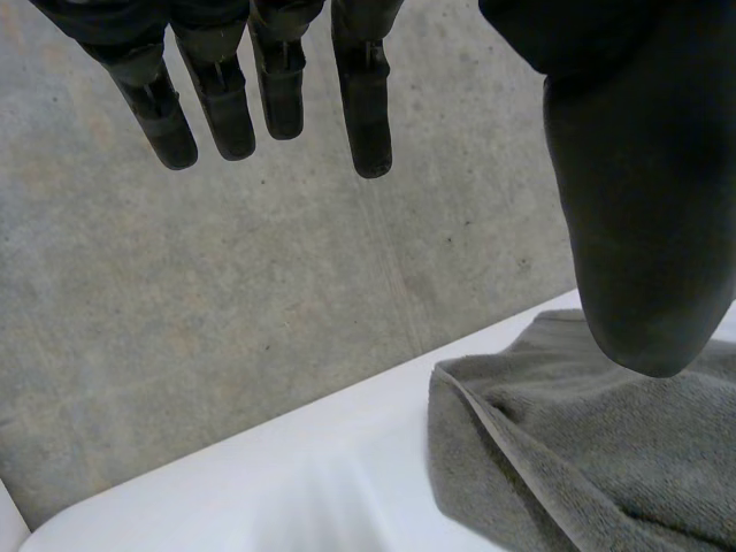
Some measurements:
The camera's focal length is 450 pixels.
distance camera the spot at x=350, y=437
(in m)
around 0.552m

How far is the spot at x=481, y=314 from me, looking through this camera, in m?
around 0.717m

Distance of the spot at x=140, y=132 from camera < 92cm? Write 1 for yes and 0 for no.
1

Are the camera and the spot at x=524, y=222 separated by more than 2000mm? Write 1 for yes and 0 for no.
0

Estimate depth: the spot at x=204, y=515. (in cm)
around 49.6cm

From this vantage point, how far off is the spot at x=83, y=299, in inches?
around 22.3in

